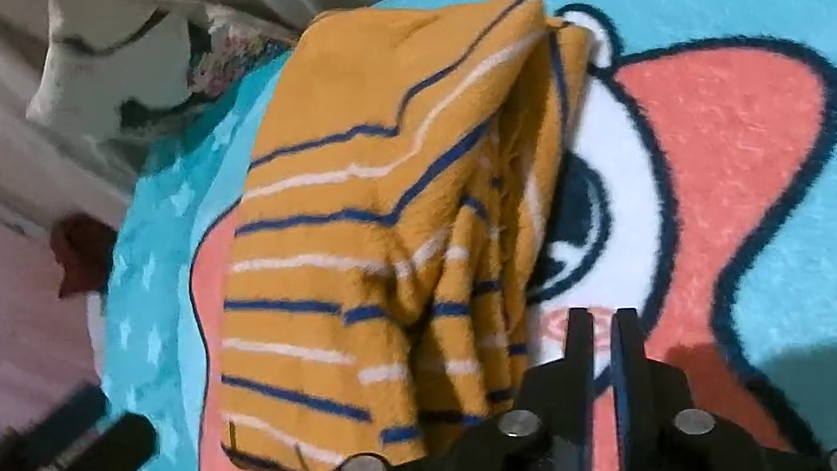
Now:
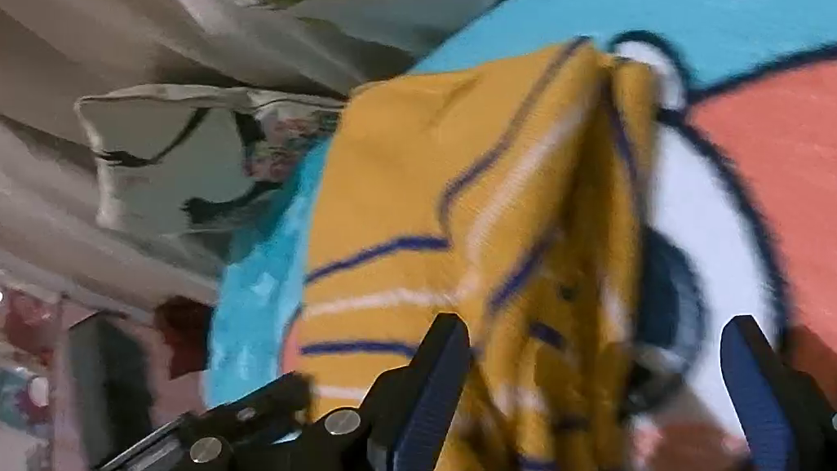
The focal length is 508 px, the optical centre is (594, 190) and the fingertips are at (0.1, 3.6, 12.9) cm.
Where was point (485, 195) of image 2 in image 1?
[437, 96]
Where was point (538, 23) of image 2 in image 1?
out of view
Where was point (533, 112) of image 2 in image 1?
[486, 40]
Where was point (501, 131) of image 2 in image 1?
[457, 54]
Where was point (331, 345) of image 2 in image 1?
[271, 222]
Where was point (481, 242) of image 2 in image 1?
[428, 128]
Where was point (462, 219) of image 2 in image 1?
[414, 114]
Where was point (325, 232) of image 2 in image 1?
[277, 126]
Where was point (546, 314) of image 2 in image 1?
[478, 190]
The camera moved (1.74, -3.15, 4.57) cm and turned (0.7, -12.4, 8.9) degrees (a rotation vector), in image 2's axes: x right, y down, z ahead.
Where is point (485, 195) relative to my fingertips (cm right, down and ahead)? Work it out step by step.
Match in image 1: (437, 96)
Lens distortion: small
With the camera's turn undone = (437, 96) rotated by (-0.7, 12.4, -8.9) degrees = (540, 122)
Shift in y = 122 - 195 = -73 px
Pixels from centre = 122 - 190 = -68 px
Depth = (focal length * move down - pixels from centre * move ahead) / shift = (508 * (-3.15) - (-68) * 4.57) / (-73) = (-1600.2 - (-310.76)) / (-73) = -1289.44 / (-73) = 17.7 cm
Right of the camera = (x - centre x) * depth / focal length = (485 - 594) * 17.7 / 508 = -3.8 cm
Down from the camera = (y - centre y) * depth / focal length = (195 - 190) * 17.7 / 508 = 0.2 cm
From the fingertips = (right, down, depth) - fingertips = (-3.8, 0.2, 17.7) - (0.1, 3.6, 12.9) = (-3.9, -3.4, 4.8) cm
Is that point where the fingertips would close? no
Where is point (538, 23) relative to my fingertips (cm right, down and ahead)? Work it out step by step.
Match in image 1: out of view, so can't triangulate
Depth by eye: about 28.7 cm
Right of the camera: about -3.3 cm
Down from the camera: about -9.9 cm
From the fingertips = (right, down, depth) - fingertips = (-3.3, -9.9, 28.7) - (0.1, 3.6, 12.9) = (-3.4, -13.5, 15.8) cm
Is that point where the fingertips would close? no
